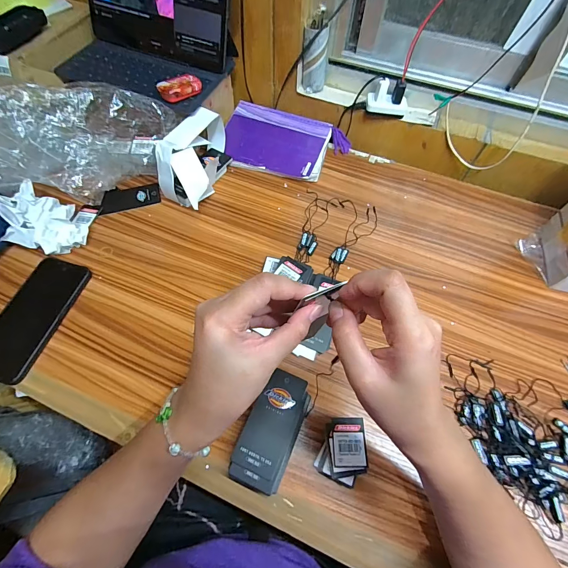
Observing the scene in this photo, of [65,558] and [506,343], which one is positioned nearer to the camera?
[65,558]

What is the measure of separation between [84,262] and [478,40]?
0.732 metres

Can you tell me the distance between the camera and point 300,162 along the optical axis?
0.573 metres

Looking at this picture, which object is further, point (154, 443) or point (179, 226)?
point (179, 226)

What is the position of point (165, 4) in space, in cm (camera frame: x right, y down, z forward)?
(-19.9, -46.9, 49.8)

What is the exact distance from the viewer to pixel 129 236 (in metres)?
0.505

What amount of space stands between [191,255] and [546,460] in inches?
20.93

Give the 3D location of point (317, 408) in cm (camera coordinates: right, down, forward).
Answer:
(4.1, 15.3, 39.0)

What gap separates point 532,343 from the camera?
1.450ft

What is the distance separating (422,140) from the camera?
0.565 meters

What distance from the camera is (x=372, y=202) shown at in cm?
55.2

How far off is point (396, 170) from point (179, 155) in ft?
1.310

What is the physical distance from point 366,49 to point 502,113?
0.271 m

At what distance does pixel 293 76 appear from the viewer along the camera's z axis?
1.837 ft

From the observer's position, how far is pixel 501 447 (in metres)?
0.370

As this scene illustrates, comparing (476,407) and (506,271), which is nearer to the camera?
(476,407)

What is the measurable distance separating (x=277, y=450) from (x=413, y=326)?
244 millimetres

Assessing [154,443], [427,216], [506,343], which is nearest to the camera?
[154,443]

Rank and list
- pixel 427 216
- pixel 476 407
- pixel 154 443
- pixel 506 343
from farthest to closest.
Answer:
pixel 427 216, pixel 506 343, pixel 476 407, pixel 154 443

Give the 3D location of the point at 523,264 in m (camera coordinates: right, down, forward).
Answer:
(0.390, -0.033, 0.500)

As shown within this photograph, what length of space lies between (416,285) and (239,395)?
36.5cm

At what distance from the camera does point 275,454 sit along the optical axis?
1.126 ft

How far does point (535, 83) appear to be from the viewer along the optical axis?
48.1 centimetres
